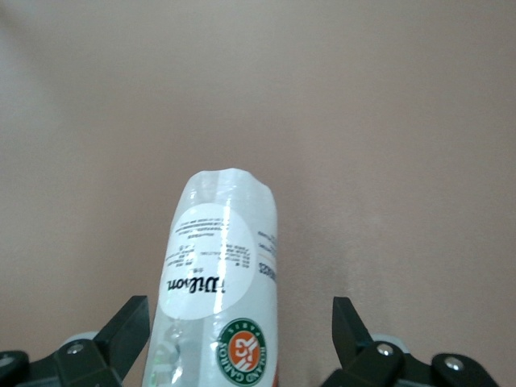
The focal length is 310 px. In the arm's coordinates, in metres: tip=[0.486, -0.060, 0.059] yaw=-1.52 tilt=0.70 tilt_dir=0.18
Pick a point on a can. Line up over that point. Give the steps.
Can: at (219, 282)
Where the gripper would land: (241, 316)
Offset right in the image ≈ -0.013 m
Offset up in the image ≈ 0.018 m
Image right, in the arm's axes = (cos(yaw), sin(yaw)) = (cos(-1.52), sin(-1.52)) = (0.051, -0.999)
Image up, in the arm's axes = (-sin(yaw), cos(yaw)) = (0.999, 0.051)
Move = offset right × image right + offset up × image up = -0.013 × (0.051, -0.999) + 0.018 × (0.999, 0.051) = (0.017, 0.014) m
New position = tip + move = (0.486, -0.060) + (0.017, 0.014) = (0.503, -0.046) m
Distance to move = √(0.017² + 0.014²) = 0.022 m
Lined up before the move (within 0.02 m)? 0.022 ≥ 0.02, so no
